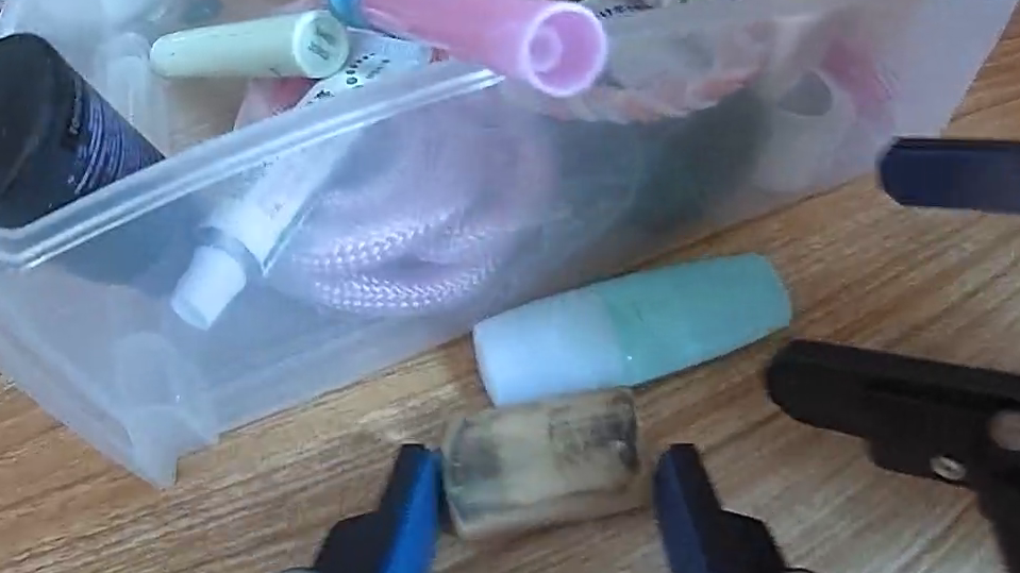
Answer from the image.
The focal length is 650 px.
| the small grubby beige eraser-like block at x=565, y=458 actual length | 38 mm. |
